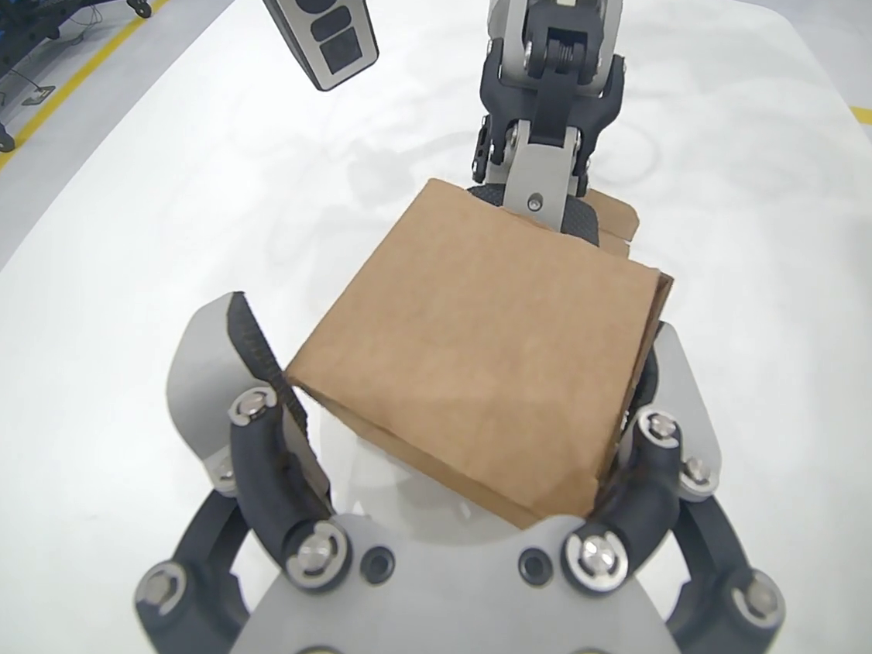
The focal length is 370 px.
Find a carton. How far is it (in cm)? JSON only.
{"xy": [490, 293], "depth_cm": 10.5}
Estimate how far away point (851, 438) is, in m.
0.164
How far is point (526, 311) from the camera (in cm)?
10.3
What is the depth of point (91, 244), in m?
0.210
